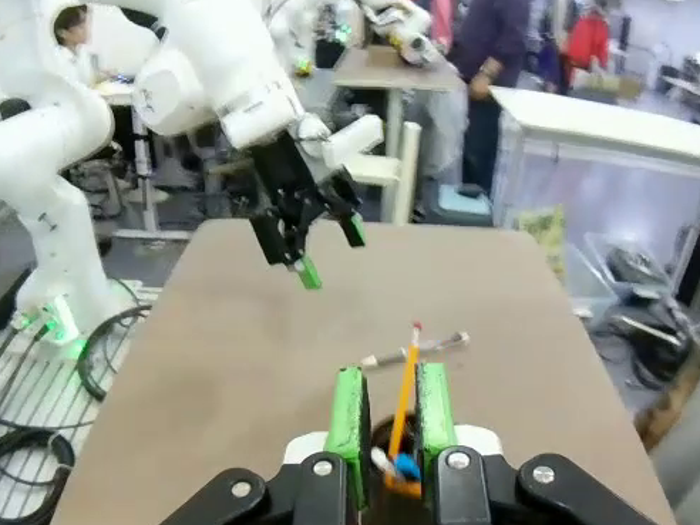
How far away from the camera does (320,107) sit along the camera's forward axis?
2.12 metres

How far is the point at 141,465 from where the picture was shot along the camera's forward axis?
0.45 meters

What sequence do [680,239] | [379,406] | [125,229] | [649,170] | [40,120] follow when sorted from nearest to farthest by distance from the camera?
[379,406] < [40,120] < [680,239] < [125,229] < [649,170]

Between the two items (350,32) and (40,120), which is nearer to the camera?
(40,120)

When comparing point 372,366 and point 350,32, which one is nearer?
point 372,366

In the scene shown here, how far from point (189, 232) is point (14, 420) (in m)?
2.00

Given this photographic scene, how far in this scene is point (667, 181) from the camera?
12.683 ft

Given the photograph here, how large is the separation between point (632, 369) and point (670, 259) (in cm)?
124.8

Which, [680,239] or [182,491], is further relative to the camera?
[680,239]

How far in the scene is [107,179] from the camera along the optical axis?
9.596ft

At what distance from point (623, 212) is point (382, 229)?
9.836ft

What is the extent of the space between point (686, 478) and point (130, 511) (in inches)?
23.74

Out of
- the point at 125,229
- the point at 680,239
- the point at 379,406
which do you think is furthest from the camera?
the point at 125,229

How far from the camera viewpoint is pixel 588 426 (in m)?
0.50

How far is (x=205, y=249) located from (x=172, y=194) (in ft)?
7.52

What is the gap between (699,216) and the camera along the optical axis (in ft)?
6.43

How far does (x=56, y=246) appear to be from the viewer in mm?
720

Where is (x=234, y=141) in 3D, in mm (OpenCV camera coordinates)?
(-107, -111, 457)

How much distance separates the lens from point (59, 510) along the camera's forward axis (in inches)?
15.31

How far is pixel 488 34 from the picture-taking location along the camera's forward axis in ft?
6.87

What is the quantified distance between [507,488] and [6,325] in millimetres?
966

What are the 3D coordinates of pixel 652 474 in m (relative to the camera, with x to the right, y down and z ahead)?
(0.308, 0.217, 0.433)

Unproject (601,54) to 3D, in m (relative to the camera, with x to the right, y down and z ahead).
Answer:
(2.693, -2.310, 4.855)
